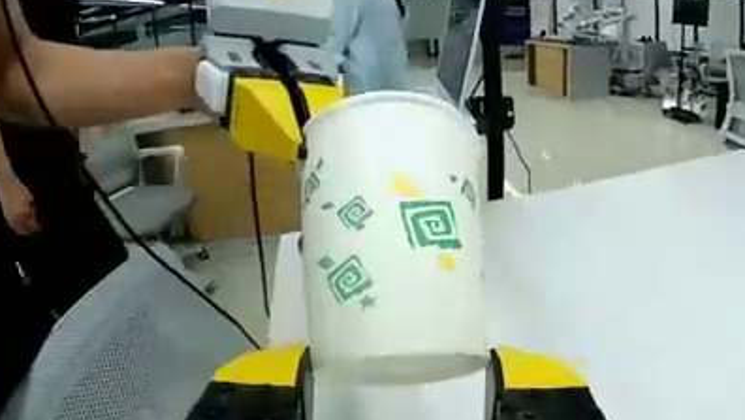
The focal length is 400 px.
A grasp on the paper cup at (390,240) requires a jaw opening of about 5.4 cm.
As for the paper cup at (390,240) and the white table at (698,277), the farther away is the white table.
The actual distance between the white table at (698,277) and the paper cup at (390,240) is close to 51.9 cm.
